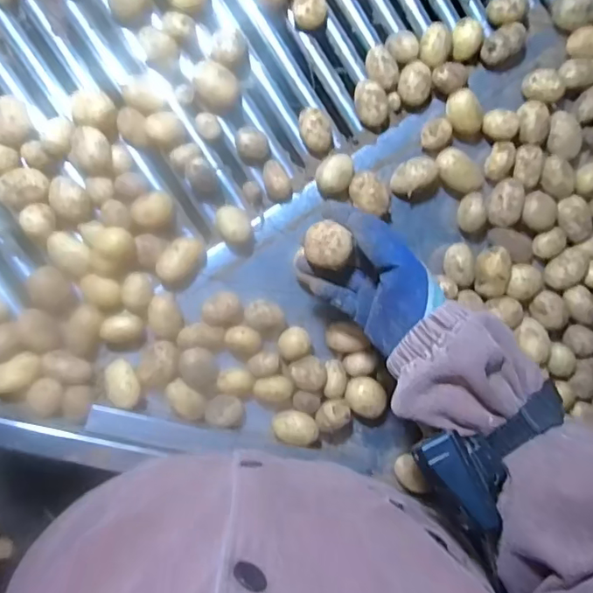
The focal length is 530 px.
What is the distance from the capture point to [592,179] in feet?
1.869

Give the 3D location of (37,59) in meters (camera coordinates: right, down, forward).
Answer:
(-0.257, -0.235, 0.523)

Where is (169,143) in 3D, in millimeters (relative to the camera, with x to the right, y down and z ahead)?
(-123, -148, 511)

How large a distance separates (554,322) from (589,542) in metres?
0.308

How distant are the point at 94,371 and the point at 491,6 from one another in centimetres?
56.8

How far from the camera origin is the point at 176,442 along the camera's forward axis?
0.520 meters

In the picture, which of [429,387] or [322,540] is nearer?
[322,540]

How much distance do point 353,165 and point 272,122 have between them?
97mm

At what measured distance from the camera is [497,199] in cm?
56.6

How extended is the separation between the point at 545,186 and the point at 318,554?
1.581 feet

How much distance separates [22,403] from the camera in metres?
0.512

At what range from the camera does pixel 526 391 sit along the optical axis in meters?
0.387

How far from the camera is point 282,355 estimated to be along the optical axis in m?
0.547

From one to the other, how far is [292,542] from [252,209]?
0.356 meters

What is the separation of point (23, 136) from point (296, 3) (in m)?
0.296

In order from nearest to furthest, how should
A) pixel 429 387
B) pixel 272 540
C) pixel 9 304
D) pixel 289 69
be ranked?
1. pixel 272 540
2. pixel 429 387
3. pixel 9 304
4. pixel 289 69

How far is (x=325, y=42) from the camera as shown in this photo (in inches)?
22.12

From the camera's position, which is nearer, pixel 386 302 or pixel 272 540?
pixel 272 540

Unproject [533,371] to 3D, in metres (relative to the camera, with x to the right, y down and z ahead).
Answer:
(0.179, 0.056, 0.398)

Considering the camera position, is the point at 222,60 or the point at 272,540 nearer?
the point at 272,540

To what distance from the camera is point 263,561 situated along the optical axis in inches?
10.11

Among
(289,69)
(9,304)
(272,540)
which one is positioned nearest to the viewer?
(272,540)

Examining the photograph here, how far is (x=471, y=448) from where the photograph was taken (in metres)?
0.374
